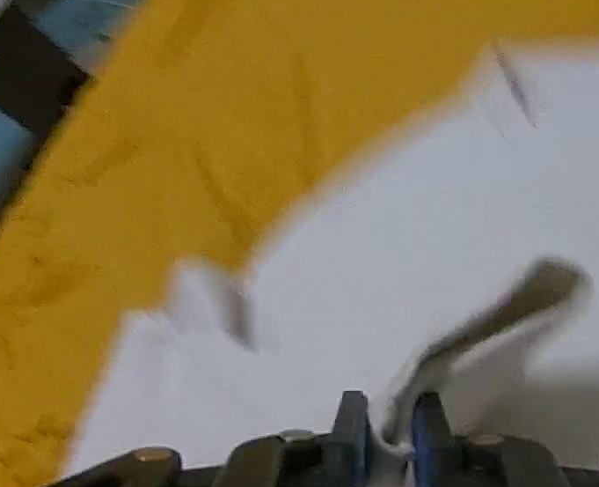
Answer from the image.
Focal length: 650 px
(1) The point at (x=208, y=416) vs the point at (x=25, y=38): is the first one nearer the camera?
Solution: yes
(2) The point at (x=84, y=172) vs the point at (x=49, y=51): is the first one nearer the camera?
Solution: yes
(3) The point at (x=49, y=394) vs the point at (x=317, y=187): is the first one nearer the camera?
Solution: no
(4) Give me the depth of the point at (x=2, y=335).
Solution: about 62.1 cm
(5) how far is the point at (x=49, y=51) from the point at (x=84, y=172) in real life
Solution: about 163.2 cm
